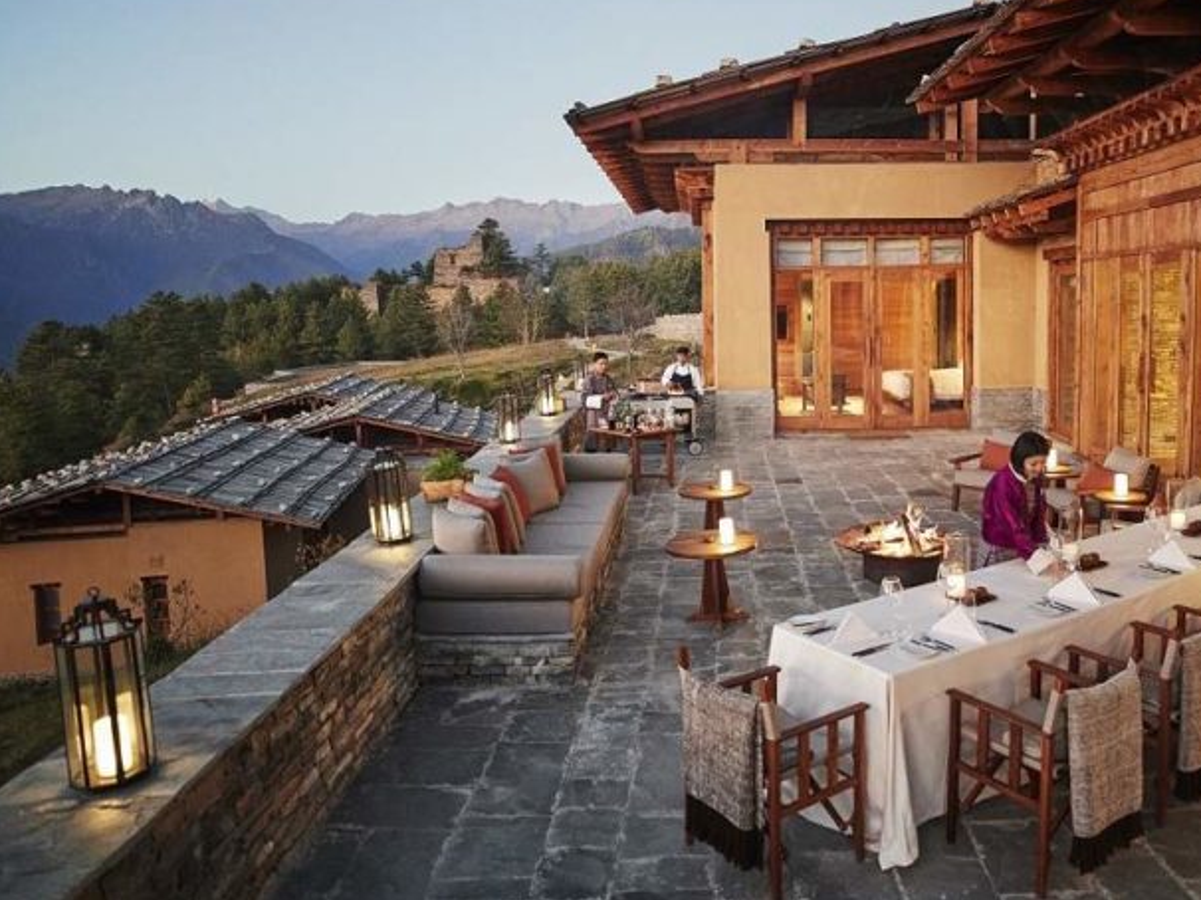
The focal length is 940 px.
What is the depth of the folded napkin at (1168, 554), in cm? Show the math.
Edge pixels: (1147, 560), (1193, 560)
Real span ≈ 25.1 cm
Span in pixels = 1193 − 1147 = 46 px
Depth = focal length × real span ÷ span in pixels = 940 × 25.1 ÷ 46 = 512.9 cm
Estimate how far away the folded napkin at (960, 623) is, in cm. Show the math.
Edge pixels: (926, 634), (984, 634)
Real span ≈ 24.9 cm
Span in pixels = 984 − 926 = 58 px
Depth = focal length × real span ÷ span in pixels = 940 × 24.9 ÷ 58 = 403.6 cm
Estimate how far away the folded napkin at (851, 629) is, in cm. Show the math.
Edge pixels: (831, 646), (861, 616)
Real span ≈ 18.0 cm
Span in pixels = √((861 − 831)² + (646 − 616)²) = 42 px
Depth = focal length × real span ÷ span in pixels = 940 × 18.0 ÷ 42 = 402.9 cm
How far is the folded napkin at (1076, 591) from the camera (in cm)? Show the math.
Edge pixels: (1046, 597), (1098, 597)
Real span ≈ 25.1 cm
Span in pixels = 1098 − 1046 = 52 px
Depth = focal length × real span ÷ span in pixels = 940 × 25.1 ÷ 52 = 453.7 cm
